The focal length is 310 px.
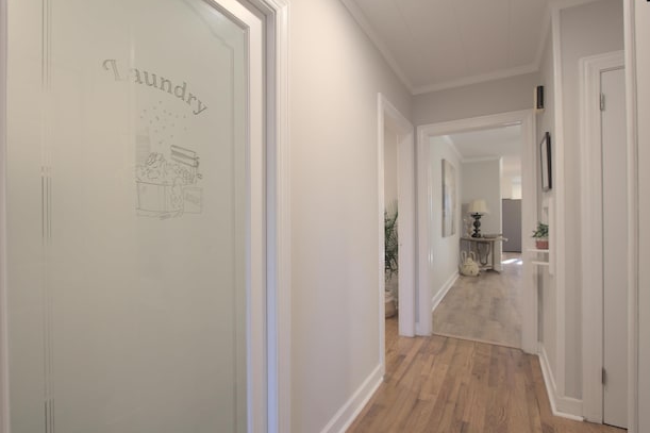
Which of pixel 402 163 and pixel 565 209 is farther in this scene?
pixel 402 163

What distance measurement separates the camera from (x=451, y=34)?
2.22m

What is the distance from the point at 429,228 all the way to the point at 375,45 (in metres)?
1.84

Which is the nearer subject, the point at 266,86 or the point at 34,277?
the point at 34,277

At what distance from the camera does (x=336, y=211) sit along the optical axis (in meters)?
1.74

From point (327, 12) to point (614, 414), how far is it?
278cm

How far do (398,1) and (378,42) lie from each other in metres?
0.41

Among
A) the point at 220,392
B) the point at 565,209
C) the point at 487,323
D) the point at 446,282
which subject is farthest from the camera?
the point at 446,282

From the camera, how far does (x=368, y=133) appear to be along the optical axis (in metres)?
2.17

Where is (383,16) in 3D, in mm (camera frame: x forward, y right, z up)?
(2034, 385, 1310)

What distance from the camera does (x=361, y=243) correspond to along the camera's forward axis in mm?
2064

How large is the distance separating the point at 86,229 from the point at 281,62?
36.9 inches

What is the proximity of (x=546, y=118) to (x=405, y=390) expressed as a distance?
7.34 feet

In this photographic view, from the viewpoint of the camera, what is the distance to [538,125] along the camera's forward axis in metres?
2.61

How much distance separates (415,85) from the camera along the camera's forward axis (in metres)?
3.07

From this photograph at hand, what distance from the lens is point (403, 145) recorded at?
315 centimetres

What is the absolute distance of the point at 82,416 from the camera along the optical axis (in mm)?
743

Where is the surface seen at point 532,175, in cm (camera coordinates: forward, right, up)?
(264, 177, 35)

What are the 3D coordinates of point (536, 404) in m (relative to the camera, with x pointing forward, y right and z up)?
(1.98, 1.36, -1.21)

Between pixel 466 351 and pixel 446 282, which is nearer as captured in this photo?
pixel 466 351

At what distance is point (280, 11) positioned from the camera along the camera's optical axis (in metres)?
1.29

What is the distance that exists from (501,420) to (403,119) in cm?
238

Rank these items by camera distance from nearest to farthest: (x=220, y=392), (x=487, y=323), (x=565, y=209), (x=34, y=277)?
(x=34, y=277), (x=220, y=392), (x=565, y=209), (x=487, y=323)
